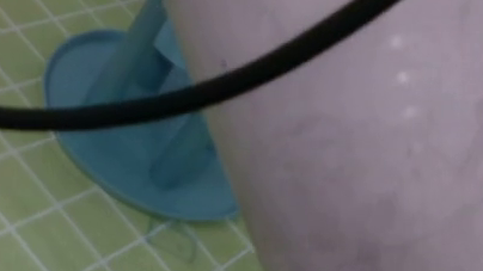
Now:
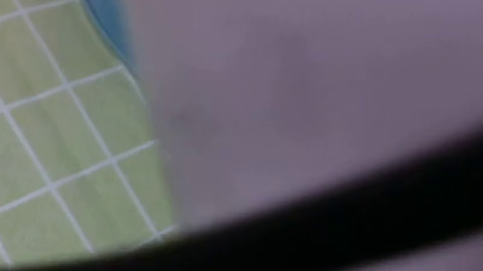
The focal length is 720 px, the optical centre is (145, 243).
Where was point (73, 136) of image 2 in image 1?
[68, 245]
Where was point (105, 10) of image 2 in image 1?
[78, 144]
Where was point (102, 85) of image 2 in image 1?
[84, 203]
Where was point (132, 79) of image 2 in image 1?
[107, 196]
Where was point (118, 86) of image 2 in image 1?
[97, 202]
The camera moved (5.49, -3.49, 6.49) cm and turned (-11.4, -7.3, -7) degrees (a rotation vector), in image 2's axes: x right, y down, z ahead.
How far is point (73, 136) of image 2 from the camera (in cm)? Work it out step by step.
Same point in image 1: (68, 245)
Lens distortion: small
Corrected for the turn = (68, 245) rotated by (11.4, 7.3, 7) degrees = (169, 96)
Parallax in x = 169 - 73 = 96 px
Pixels from centre = 169 - 145 = 24 px
Depth = (focal length * move right - pixels from centre * move ahead) / parallax = (720 * 5.49 - 24 * 6.49) / 96 = (3952.8 - 155.76) / 96 = 3797.04 / 96 = 39.6 cm
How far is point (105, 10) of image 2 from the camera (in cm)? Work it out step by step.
Same point in image 1: (78, 144)
Lens distortion: small
Corrected for the turn = (78, 144) rotated by (11.4, 7.3, 7) degrees = (191, -10)
Parallax in x = 191 - 105 = 86 px
Pixels from centre = 191 - 145 = 46 px
Depth = (focal length * move right - pixels from centre * move ahead) / parallax = (720 * 5.49 - 46 * 6.49) / 86 = (3952.8 - 298.54) / 86 = 3654.26 / 86 = 42.5 cm
